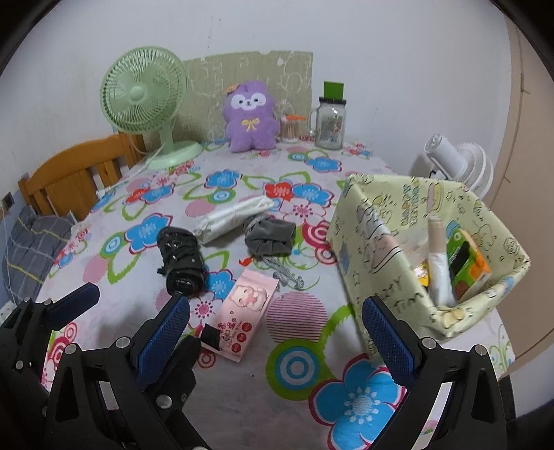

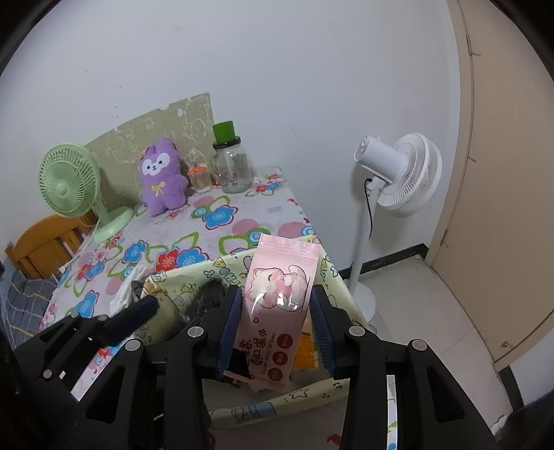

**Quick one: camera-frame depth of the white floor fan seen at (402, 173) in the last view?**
53.0cm.

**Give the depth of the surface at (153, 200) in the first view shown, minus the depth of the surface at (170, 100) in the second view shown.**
-11.9cm.

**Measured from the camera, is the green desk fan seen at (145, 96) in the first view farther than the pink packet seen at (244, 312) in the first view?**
Yes.

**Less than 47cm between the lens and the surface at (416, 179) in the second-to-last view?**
Yes.

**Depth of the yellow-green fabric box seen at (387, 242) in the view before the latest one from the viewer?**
12.4cm.

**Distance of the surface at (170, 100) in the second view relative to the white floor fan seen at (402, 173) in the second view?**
71.2cm.

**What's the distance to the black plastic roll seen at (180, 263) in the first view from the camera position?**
19.8cm.

